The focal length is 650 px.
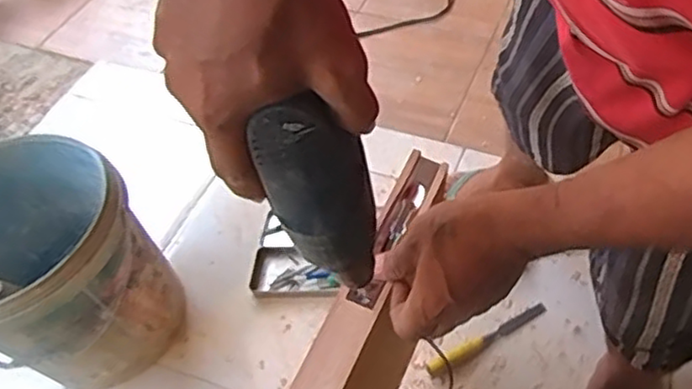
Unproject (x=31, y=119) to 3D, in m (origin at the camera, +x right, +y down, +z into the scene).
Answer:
(-0.745, -0.192, 1.747)

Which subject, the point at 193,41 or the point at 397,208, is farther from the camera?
the point at 397,208

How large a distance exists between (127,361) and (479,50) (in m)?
1.033

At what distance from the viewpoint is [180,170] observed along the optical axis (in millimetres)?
1974

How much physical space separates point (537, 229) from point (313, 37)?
20.5 cm

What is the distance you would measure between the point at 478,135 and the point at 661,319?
914 millimetres

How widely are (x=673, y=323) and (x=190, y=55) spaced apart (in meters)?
0.510

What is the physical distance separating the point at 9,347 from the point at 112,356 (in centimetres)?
18.5

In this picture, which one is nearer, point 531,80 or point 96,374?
point 531,80

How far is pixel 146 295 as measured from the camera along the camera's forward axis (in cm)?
124.9

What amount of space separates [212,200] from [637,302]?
40.17 inches

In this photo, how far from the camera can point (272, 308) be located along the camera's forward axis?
1.316m

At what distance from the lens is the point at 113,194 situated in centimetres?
106.2

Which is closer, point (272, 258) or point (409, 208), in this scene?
point (409, 208)

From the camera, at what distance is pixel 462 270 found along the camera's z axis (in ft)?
1.530

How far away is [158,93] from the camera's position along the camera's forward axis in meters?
1.871

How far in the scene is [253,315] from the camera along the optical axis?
4.315ft

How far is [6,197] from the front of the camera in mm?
1217

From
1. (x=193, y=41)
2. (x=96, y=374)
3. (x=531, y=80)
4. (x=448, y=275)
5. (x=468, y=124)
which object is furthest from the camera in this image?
(x=468, y=124)

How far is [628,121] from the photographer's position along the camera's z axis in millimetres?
511

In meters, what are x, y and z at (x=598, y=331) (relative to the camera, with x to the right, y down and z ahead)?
(0.449, 0.243, 1.131)

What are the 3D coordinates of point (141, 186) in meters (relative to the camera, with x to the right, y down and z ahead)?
(-0.535, -0.032, 1.911)

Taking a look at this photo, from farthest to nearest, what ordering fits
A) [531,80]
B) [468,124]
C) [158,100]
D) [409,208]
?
[158,100], [468,124], [531,80], [409,208]
